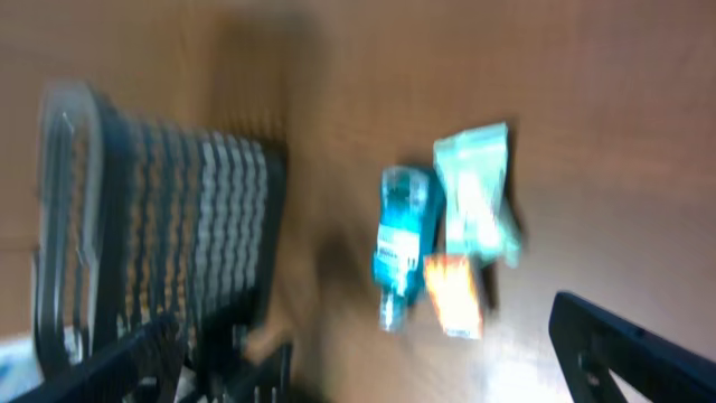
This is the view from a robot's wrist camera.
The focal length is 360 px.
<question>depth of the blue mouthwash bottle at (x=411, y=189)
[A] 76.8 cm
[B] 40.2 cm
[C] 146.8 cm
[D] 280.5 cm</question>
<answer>[B] 40.2 cm</answer>
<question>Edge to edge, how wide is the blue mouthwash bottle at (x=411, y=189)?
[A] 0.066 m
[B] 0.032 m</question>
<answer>[A] 0.066 m</answer>
